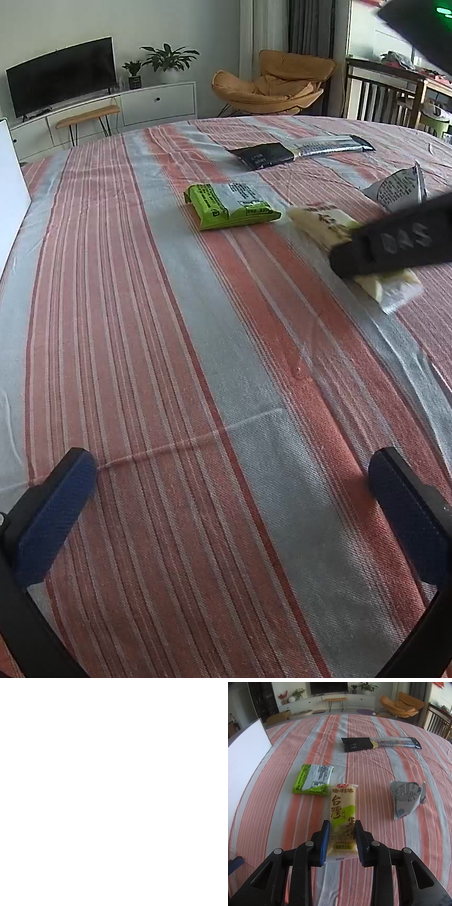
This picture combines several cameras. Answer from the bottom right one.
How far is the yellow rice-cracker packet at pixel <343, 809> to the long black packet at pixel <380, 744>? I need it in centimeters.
16.6 centimeters
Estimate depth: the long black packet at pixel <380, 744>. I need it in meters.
0.196 meters
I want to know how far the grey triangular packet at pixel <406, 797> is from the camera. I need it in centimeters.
11.0 centimeters
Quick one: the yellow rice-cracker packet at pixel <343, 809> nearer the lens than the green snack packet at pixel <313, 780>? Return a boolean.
true
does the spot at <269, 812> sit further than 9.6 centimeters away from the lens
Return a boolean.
true
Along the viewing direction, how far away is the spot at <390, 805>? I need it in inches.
5.3 inches
